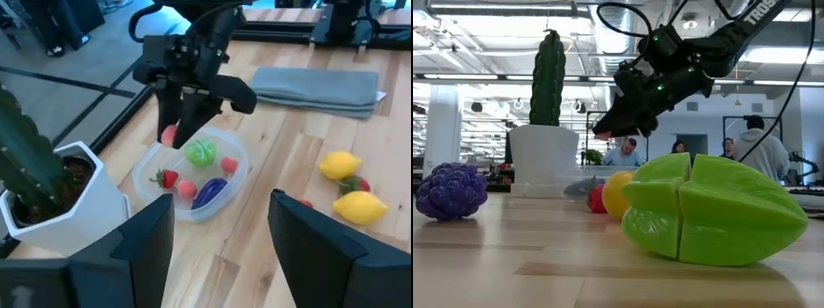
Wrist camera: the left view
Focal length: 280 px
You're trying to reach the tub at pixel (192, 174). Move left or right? My answer: left.
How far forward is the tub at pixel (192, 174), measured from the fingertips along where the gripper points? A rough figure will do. That'd be 353 millimetres.
